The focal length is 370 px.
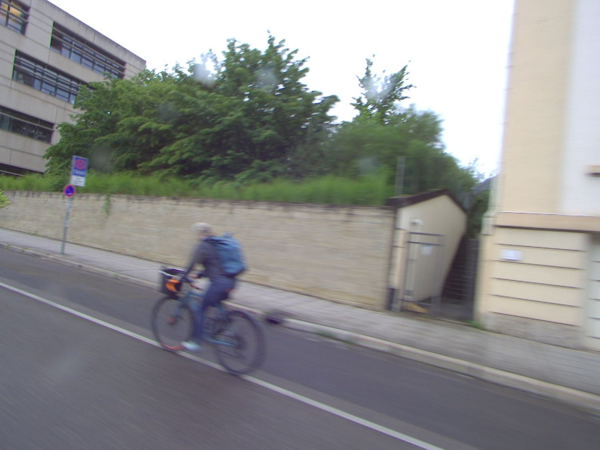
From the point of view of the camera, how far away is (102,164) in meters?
23.4

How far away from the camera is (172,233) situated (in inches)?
513

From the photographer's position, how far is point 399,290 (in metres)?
10.0

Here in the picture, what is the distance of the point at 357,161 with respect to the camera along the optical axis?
42.0ft

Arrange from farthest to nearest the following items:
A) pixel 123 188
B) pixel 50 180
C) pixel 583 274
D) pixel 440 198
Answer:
pixel 50 180 → pixel 123 188 → pixel 440 198 → pixel 583 274

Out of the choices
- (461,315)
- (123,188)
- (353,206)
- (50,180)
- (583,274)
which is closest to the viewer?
(583,274)

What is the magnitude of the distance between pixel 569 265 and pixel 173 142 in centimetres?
1543

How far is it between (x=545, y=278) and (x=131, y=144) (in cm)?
1819

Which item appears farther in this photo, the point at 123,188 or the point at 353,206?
the point at 123,188

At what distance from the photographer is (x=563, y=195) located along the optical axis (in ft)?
28.4

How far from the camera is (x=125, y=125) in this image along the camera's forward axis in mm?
17022

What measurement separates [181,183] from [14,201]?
9614 mm

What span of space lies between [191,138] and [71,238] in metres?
6.76

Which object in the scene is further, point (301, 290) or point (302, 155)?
point (302, 155)

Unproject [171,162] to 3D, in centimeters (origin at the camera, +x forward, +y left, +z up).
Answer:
(1556, 550, 257)

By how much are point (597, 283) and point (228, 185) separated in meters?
10.5

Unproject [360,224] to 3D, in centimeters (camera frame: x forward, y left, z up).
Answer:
(998, -161, 1)

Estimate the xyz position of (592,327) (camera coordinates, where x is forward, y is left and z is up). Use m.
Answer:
(8.36, -6.33, -2.15)

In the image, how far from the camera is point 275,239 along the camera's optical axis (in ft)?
36.3

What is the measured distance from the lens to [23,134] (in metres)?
32.8

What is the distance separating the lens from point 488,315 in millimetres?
8855

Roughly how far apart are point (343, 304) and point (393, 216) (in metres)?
2.59

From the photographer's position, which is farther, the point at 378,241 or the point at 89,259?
the point at 89,259
